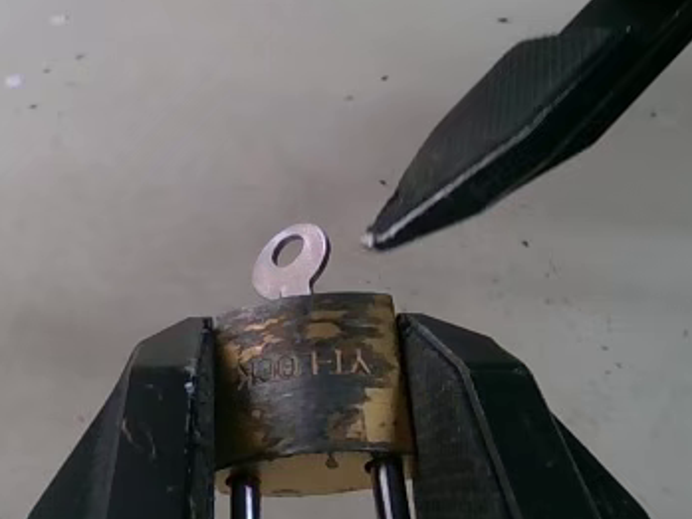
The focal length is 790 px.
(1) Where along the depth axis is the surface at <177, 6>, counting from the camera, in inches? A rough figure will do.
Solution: The surface at <177, 6> sits about 10 inches away.
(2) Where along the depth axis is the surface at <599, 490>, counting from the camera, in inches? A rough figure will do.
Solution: The surface at <599, 490> sits about 3 inches away.
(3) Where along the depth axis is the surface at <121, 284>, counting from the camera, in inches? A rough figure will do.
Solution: The surface at <121, 284> sits about 7 inches away.
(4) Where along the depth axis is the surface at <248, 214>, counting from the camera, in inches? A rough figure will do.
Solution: The surface at <248, 214> sits about 7 inches away.
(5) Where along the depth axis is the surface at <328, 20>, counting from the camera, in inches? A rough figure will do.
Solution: The surface at <328, 20> sits about 10 inches away.
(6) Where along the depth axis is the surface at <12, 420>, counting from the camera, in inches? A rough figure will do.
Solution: The surface at <12, 420> sits about 6 inches away.
